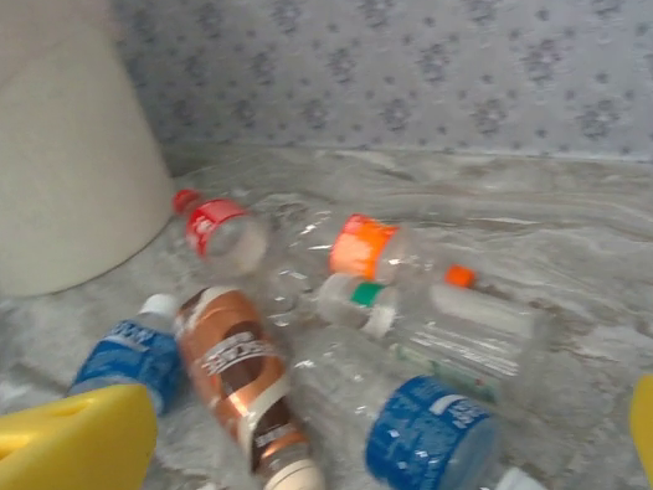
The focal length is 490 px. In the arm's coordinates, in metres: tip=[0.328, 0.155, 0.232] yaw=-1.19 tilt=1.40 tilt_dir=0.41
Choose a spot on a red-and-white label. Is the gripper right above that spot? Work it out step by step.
Red-and-white label: at (206, 218)
Going straight down, the gripper lands: below the image
Offset right in the image ≈ -0.191 m
Offset up in the image ≈ 0.305 m
Image right, in the arm's axes = (cos(yaw), sin(yaw)) = (cos(-1.19), sin(-1.19)) = (0.372, -0.928)
Image up, in the arm's axes = (-sin(yaw), cos(yaw)) = (0.928, 0.372)
Move = offset right × image right + offset up × image up = -0.191 × (0.372, -0.928) + 0.305 × (0.928, 0.372) = (0.212, 0.291) m
Target = tip + move = (0.328, 0.155) + (0.212, 0.291) = (0.540, 0.446) m
Distance to move = √(0.212² + 0.291²) = 0.360 m
Lined up (within 0.02 m)? 0.360 ≥ 0.02, so no
